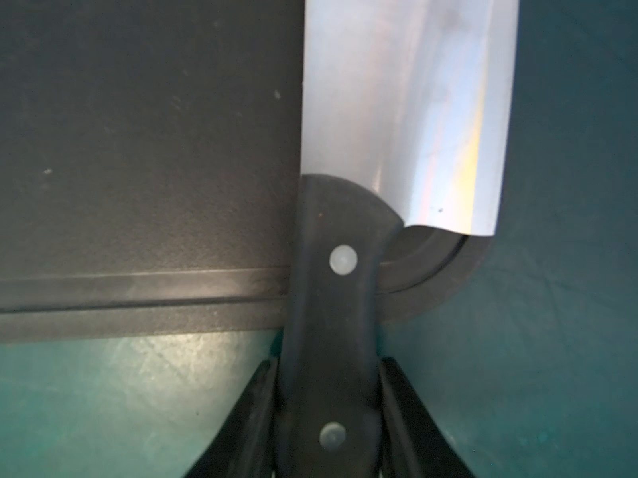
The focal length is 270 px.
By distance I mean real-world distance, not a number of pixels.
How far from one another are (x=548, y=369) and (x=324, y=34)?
139 millimetres

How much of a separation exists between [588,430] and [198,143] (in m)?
0.181

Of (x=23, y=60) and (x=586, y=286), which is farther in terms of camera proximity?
(x=586, y=286)

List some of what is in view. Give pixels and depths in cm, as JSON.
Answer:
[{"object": "flat black grooved cutting board", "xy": [101, 124], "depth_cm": 8.4}]

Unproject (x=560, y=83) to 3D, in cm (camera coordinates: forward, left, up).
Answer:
(9.4, -8.6, 5.1)

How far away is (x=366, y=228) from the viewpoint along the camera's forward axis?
79 millimetres

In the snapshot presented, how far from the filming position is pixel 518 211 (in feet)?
0.321

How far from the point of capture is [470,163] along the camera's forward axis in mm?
87

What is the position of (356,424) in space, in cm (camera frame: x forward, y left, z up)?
(7.3, -1.0, -4.6)

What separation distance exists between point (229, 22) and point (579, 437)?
0.195 metres

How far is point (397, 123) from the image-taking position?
0.268 feet

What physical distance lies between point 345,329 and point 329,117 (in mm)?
59

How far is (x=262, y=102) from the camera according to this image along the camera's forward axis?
0.286 feet

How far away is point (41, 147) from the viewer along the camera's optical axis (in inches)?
3.30

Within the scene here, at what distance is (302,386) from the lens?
74 mm

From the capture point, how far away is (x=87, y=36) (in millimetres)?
81

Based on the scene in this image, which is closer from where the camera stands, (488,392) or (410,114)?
(410,114)
